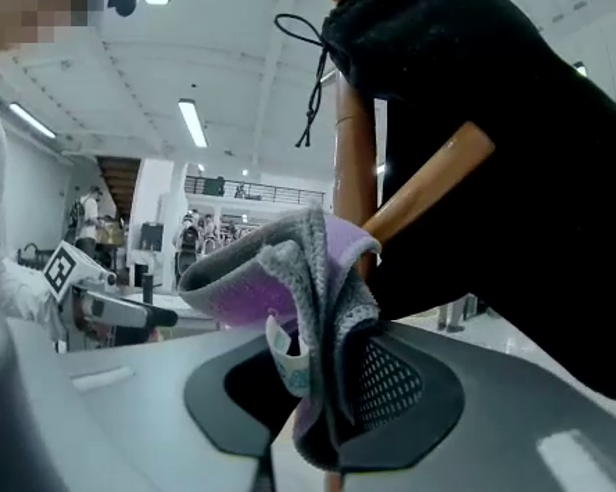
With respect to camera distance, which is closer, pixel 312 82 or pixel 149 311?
pixel 149 311

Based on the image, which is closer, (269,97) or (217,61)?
(217,61)

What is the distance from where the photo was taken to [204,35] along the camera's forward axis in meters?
1.24

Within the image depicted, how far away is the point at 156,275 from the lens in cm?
357.2

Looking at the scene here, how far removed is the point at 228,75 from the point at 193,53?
0.45m

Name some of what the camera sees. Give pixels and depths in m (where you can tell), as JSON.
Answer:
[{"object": "pole", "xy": [355, 165], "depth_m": 0.131}, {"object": "cloth", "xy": [301, 290]}]

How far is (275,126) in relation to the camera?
287.2 cm

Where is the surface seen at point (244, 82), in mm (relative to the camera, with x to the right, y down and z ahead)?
(-766, -1807, 1915)

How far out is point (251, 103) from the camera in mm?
2301

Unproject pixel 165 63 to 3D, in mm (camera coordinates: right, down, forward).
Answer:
(-1598, -1855, 1525)

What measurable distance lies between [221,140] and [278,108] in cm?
153.9

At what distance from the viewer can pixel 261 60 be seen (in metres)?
1.58

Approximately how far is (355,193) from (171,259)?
14.645 ft

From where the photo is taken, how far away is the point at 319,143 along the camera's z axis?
3.31 metres

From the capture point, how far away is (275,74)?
175.9cm

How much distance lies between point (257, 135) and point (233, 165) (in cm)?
158.0

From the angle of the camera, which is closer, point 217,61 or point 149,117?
point 217,61

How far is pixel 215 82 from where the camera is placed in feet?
6.24
